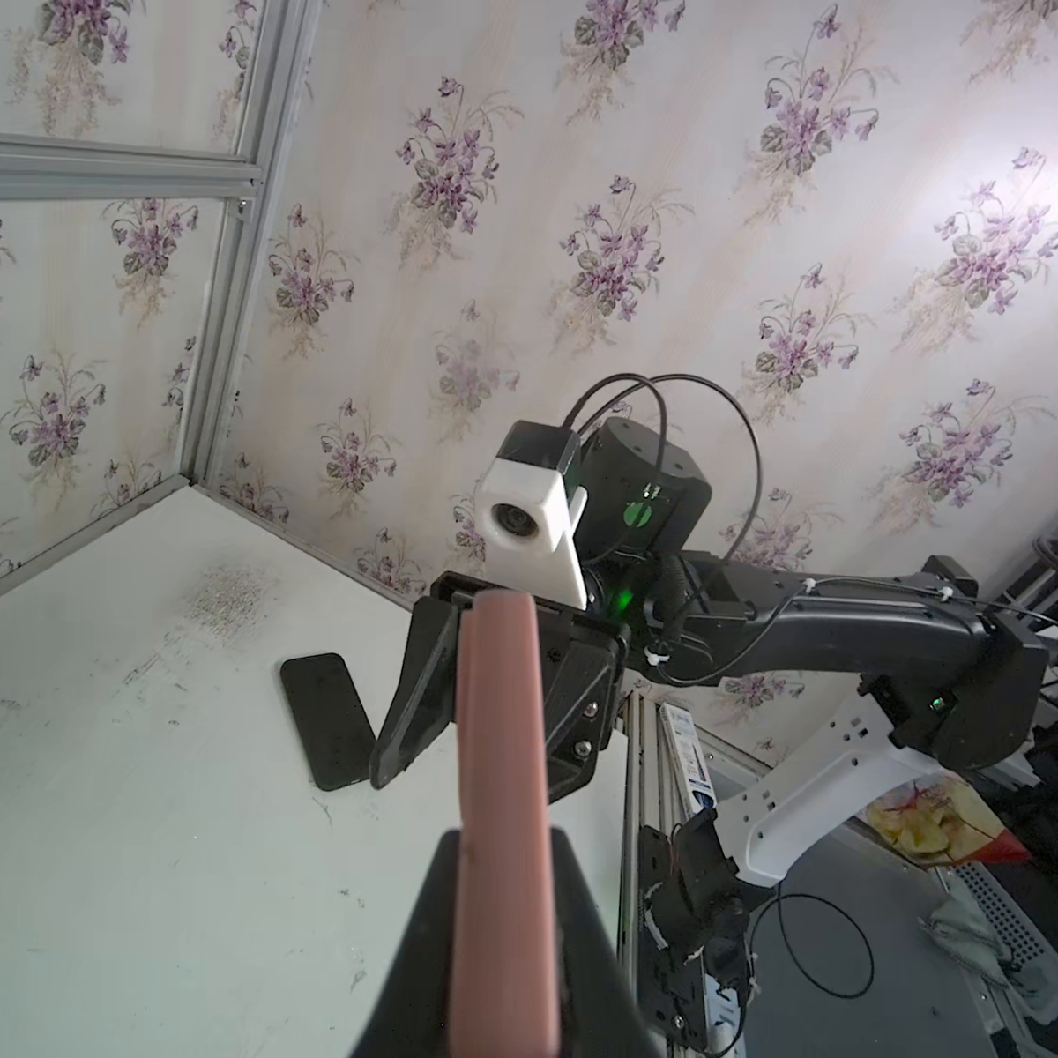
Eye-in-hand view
### What does the black phone at (320, 692) measure across? Give it in cm. Format: JSON
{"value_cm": 7}

### The black phone at (320, 692) — depth? Give it in cm. Format: JSON
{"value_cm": 67}

### Tell me how long the black phone at (320, 692) is, end to end. Give it in cm. Format: JSON
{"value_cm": 15}

